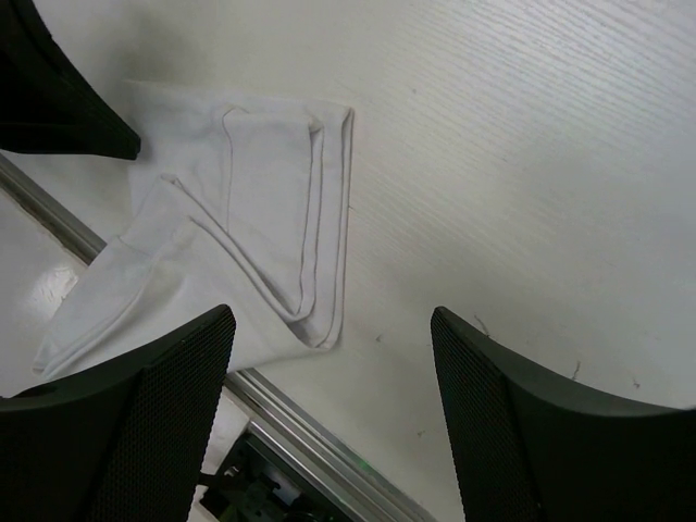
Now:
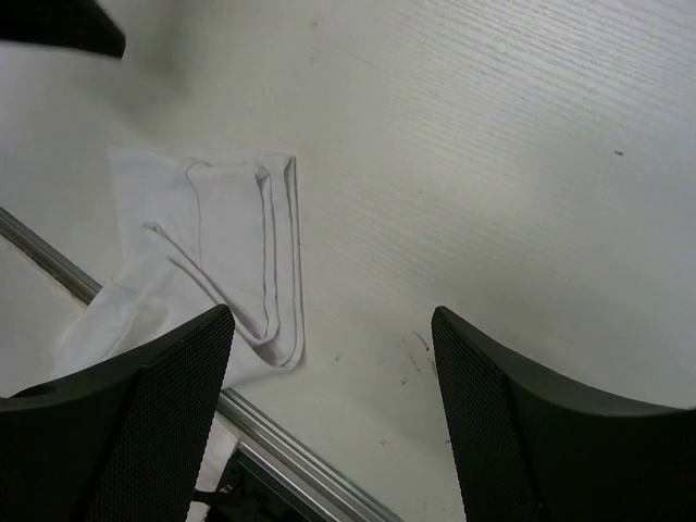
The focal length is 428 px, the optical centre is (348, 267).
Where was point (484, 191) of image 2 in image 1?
[580, 166]
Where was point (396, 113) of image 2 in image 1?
[486, 68]
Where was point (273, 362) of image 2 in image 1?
[307, 342]
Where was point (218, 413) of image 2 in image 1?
[229, 393]
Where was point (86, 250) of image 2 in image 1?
[87, 201]
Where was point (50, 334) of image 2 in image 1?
[36, 293]
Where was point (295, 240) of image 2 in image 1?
[345, 206]
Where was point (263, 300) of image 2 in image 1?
[299, 271]
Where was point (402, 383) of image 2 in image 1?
hidden
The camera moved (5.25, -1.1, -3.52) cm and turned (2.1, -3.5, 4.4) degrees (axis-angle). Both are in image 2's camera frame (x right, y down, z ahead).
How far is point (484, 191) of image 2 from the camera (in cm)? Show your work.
Same point in image 1: (580, 166)
Lens distortion: small
With the camera's turn undone = (580, 166) rotated by (-2.1, 3.5, -4.4) degrees = (605, 160)
Parallax in x = 605 - 484 = 121 px
Pixels from centre = 605 - 348 = 257 px
Depth = (focal length * move right - pixels from centre * move ahead) / parallax = (428 * 5.25 - 257 * (-3.52)) / 121 = (2247 - (-904.64)) / 121 = 3151.64 / 121 = 26.0 cm
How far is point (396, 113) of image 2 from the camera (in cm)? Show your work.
Same point in image 1: (486, 68)
Lens distortion: small
With the camera's turn undone = (486, 68) rotated by (-2.1, 3.5, -4.4) degrees = (498, 72)
Parallax in x = 498 - 396 = 102 px
Pixels from centre = 498 - 348 = 150 px
Depth = (focal length * move right - pixels from centre * move ahead) / parallax = (428 * 5.25 - 150 * (-3.52)) / 102 = (2247 - (-528)) / 102 = 2775 / 102 = 27.2 cm
